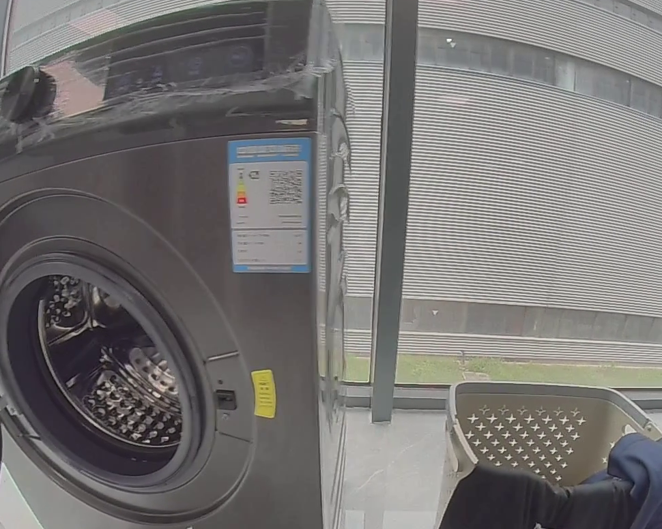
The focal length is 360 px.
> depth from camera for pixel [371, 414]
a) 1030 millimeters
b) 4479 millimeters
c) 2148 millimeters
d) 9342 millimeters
a) 1030 millimeters
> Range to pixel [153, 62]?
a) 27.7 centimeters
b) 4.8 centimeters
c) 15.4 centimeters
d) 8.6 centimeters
a) 27.7 centimeters
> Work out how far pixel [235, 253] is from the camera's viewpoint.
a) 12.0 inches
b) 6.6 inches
a) 12.0 inches
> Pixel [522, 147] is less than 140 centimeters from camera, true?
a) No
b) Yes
b) Yes
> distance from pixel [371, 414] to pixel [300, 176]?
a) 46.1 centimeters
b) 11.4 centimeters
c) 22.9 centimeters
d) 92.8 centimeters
d) 92.8 centimeters
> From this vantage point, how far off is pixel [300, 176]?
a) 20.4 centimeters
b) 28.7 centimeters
b) 28.7 centimeters
